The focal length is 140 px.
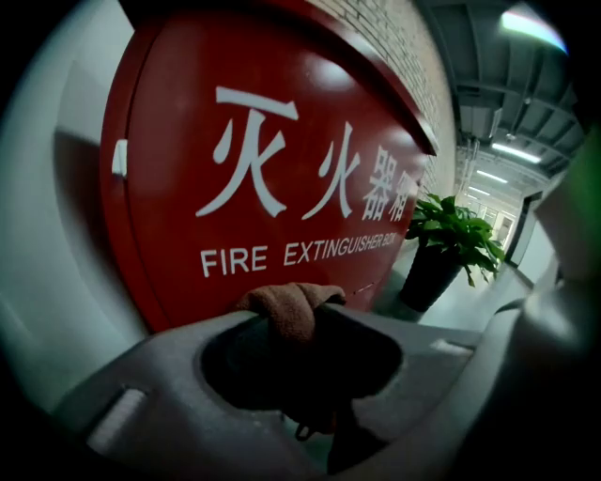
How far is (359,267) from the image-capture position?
0.163 m

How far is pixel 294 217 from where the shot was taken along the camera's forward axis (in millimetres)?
88

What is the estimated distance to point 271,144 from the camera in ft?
0.208

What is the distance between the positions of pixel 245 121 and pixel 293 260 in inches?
3.53

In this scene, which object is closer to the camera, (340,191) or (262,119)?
(262,119)

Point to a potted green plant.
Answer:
[450,244]

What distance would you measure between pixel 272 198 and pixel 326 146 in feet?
0.153

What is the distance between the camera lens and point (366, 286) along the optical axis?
8.17 inches

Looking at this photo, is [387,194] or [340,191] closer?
[340,191]

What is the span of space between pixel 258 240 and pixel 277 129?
0.062 m

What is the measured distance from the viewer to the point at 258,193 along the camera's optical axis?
2.81 inches

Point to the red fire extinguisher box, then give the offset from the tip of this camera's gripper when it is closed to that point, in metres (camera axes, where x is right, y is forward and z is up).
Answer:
(281, 160), offset (-0.018, -0.040, 0.094)

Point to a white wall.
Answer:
(55, 235)

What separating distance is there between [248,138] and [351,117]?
72mm

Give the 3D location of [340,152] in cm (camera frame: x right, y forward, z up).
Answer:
(2.7, 8.5, 5.6)

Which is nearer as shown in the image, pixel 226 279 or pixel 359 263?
pixel 226 279

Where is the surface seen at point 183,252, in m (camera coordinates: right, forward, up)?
(-0.061, 0.063, -0.008)

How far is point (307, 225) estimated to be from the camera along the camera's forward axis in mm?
97

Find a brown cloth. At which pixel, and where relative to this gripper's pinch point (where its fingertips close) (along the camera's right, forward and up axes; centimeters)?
[290,303], offset (-1.4, -2.6, 1.1)

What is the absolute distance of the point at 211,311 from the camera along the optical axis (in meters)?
0.086

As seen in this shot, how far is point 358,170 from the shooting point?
9.9 cm
